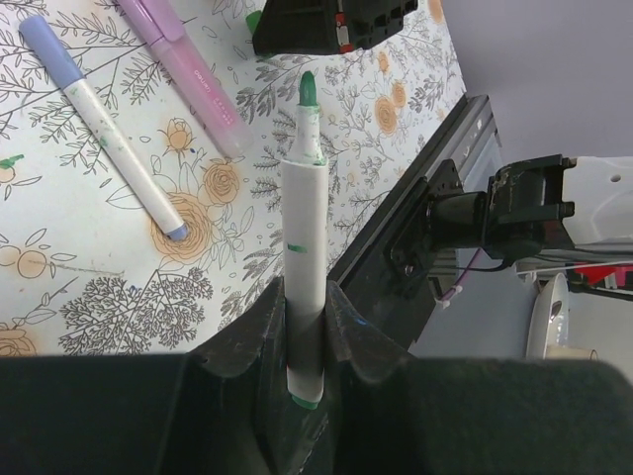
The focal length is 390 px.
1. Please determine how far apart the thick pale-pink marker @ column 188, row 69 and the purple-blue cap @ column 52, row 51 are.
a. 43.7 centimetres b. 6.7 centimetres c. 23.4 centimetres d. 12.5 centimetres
b
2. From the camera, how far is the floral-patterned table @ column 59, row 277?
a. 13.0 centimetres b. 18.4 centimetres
b
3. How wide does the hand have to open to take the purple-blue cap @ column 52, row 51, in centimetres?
1.2 centimetres
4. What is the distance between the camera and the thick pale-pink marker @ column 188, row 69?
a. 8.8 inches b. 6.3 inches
a
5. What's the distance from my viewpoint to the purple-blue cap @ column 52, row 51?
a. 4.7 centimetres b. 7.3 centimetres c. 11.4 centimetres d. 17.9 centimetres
d
